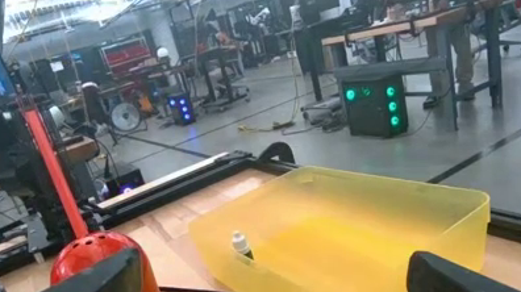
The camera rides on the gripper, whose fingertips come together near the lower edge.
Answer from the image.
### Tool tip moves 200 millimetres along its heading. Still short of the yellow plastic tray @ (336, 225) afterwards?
Yes

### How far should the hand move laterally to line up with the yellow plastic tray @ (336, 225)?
My estimate is 11.0 centimetres to the right.

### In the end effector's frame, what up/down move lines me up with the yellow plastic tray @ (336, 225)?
You'd move 14.9 centimetres down.

